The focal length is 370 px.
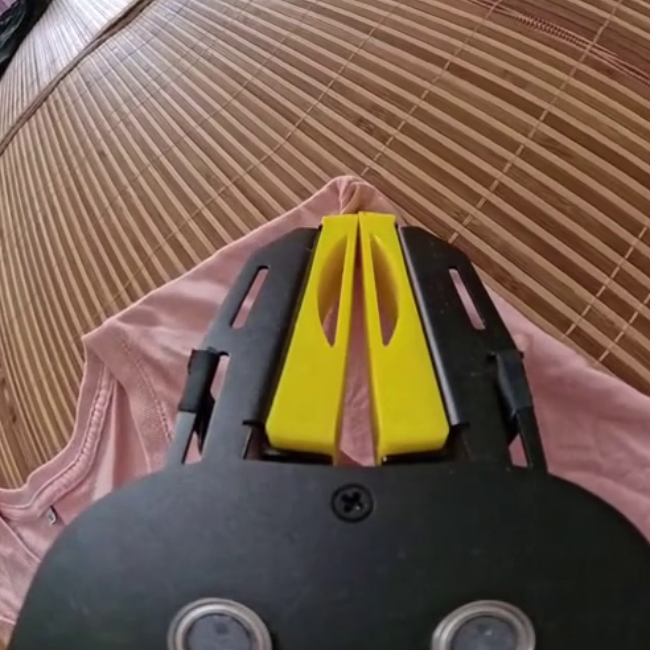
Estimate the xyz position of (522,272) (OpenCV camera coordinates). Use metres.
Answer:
(0.146, -0.033, 0.251)

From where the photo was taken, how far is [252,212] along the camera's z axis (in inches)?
13.37

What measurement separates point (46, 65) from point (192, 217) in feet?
2.52

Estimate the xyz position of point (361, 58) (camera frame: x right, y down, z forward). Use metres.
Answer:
(0.035, -0.269, 0.313)

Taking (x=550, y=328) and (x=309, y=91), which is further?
(x=309, y=91)

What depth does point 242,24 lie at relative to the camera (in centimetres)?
38.4

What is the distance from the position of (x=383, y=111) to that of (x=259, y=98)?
0.496 ft

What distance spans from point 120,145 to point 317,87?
0.951ft

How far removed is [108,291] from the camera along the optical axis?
15.43 inches

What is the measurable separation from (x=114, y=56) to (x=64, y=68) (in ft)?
0.61

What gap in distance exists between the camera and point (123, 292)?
38.3 cm

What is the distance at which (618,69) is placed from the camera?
21.1 cm

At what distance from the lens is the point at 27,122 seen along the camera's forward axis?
21.76 inches

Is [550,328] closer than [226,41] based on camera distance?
Yes

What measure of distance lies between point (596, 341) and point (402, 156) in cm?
21.8

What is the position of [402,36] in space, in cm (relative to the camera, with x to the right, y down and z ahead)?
(7.7, -29.0, 29.6)

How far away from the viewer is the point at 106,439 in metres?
0.36

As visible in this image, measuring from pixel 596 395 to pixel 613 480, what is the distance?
0.221ft

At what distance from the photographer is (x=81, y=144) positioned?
0.46 metres

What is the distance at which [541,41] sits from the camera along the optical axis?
24.0 centimetres

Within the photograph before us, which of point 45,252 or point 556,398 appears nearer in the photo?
point 556,398
